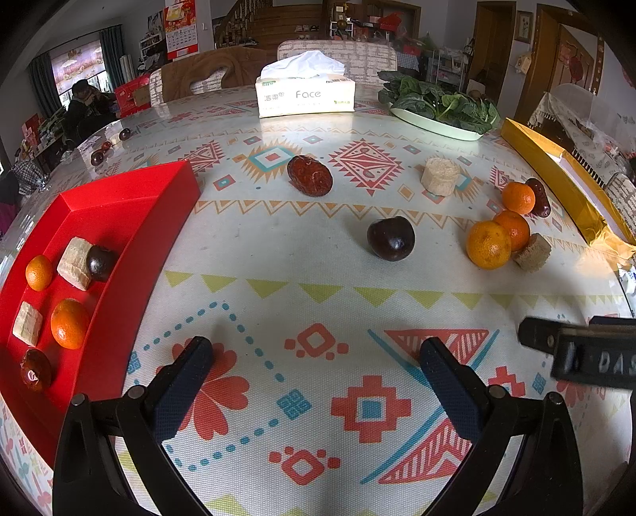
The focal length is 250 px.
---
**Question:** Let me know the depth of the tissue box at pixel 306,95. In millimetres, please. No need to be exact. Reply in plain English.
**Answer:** I'd estimate 276 millimetres.

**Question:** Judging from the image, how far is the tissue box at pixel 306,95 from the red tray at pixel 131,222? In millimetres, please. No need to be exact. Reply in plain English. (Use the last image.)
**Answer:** Estimated: 270 millimetres.

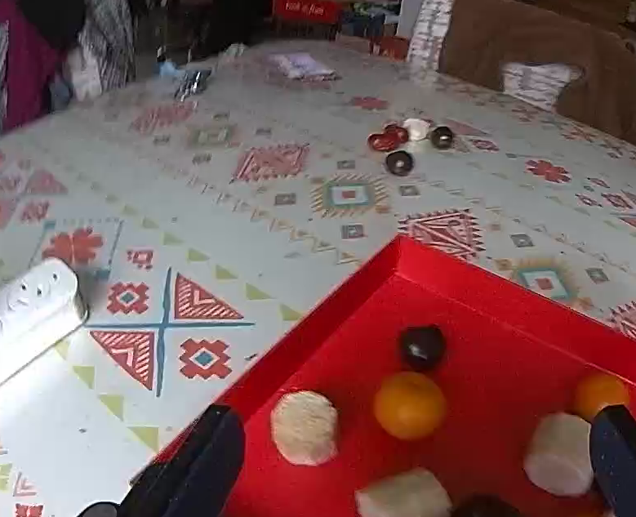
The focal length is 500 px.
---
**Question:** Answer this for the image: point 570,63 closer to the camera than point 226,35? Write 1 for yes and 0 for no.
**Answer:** 1

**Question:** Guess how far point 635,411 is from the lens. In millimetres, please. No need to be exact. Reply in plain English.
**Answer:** Its depth is about 255 millimetres.

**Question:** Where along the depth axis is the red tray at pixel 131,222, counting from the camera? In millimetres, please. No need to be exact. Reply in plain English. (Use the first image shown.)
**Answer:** About 170 millimetres.

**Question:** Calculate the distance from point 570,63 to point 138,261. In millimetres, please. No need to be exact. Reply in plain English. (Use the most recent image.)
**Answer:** Around 829 millimetres, point to point.

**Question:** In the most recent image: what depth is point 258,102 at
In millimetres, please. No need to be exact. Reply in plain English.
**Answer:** Maybe 619 millimetres.

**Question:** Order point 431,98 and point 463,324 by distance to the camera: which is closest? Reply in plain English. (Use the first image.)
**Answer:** Point 463,324, by the look of it.

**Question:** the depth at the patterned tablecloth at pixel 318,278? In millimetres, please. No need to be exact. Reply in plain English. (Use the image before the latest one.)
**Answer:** It's about 141 millimetres away.

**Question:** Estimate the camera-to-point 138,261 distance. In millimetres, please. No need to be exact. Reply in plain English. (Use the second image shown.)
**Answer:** It's about 360 millimetres away.

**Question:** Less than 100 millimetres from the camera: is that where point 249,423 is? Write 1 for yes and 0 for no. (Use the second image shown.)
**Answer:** 0

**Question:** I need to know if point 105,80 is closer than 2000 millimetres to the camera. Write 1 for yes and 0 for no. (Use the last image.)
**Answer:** 1

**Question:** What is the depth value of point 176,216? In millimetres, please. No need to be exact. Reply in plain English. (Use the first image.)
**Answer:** About 157 millimetres from the camera.

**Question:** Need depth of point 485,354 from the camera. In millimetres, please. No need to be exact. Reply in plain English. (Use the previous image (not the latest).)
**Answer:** It's 109 millimetres away.

